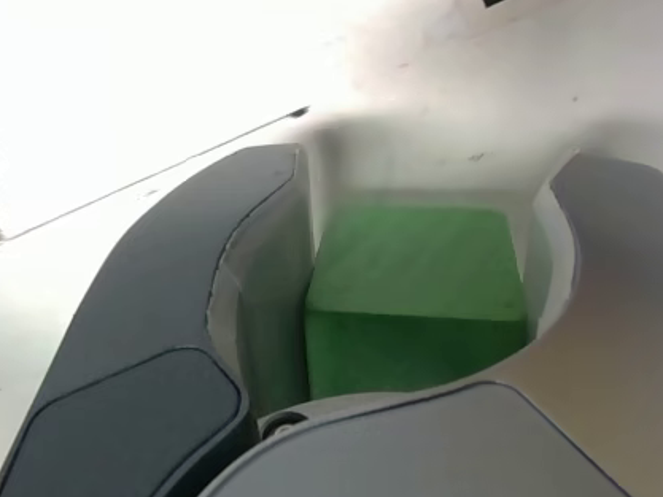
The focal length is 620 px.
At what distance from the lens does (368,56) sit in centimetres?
15.2

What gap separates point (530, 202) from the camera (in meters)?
0.168

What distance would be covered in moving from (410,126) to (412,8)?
0.098ft

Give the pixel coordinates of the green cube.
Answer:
[418, 286]

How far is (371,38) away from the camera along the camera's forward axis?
149 mm

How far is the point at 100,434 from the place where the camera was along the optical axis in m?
0.068

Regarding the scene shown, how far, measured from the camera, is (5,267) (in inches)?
7.94

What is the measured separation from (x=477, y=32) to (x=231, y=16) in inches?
2.37

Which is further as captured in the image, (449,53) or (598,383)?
(449,53)

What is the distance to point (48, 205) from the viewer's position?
187mm

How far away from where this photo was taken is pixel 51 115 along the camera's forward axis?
0.170 meters

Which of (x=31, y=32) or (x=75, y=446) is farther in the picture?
(x=31, y=32)

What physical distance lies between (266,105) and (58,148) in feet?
0.211

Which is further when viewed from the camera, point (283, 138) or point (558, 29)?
point (283, 138)

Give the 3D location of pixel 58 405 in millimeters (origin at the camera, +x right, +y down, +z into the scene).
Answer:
(-31, 18, 71)

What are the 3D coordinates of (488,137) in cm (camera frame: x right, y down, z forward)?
(4.0, -2.9, 16.0)

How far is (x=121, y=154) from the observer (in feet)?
0.572

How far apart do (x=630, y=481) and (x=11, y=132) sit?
176mm
